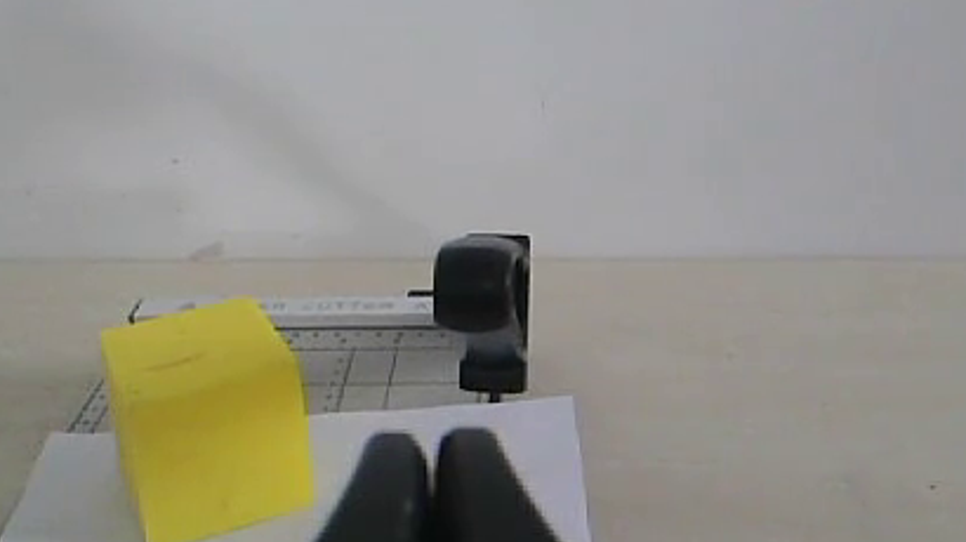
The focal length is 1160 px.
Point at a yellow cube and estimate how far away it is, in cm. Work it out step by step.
Pixel: (208, 392)
Endpoints: (185, 311), (237, 526)
Apparent span = √((237 − 185)² + (526 − 311)²) = 221 px
True span ≈ 8.2 cm
Distance = focal length × true span ÷ apparent span = 1160 × 8.2 ÷ 221 = 43.0 cm
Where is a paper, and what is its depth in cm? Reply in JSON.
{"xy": [71, 540], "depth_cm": 41.8}
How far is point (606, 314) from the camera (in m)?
0.632
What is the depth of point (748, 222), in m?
0.678
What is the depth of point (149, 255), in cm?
72.7
